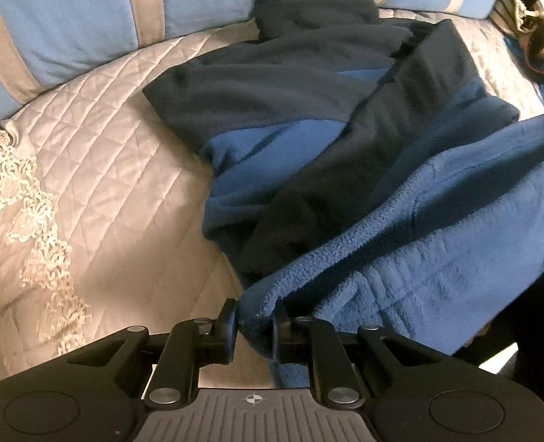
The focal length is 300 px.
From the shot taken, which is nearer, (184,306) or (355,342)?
(355,342)

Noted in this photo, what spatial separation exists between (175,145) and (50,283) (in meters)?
0.212

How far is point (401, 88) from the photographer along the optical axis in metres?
0.341

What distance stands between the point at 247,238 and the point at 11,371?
34.2cm

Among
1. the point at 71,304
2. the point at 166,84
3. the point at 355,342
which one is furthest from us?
the point at 166,84

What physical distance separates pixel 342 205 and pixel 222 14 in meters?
0.326

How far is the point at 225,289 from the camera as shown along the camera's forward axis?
281 mm

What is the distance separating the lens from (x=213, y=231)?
26.2cm

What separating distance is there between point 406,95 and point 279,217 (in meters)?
0.249

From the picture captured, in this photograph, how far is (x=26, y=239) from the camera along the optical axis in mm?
263

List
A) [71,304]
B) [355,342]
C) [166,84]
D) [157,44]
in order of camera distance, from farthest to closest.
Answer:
[157,44] > [166,84] > [71,304] > [355,342]

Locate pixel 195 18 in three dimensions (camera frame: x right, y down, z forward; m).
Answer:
(-0.101, -0.287, 0.341)

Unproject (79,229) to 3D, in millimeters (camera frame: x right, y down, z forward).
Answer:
(-213, 7, 283)

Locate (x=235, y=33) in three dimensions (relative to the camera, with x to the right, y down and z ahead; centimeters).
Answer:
(-4.9, -27.9, 37.8)

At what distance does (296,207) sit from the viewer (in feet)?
0.827

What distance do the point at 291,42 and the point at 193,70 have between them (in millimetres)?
130

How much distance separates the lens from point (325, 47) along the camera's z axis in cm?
34.3

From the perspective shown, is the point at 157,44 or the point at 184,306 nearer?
the point at 184,306

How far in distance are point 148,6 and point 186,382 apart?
41.1cm

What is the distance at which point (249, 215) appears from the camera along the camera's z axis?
0.257 metres

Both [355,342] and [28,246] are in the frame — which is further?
[28,246]

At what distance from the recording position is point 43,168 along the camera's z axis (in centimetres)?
29.7

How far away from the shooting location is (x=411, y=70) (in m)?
0.351
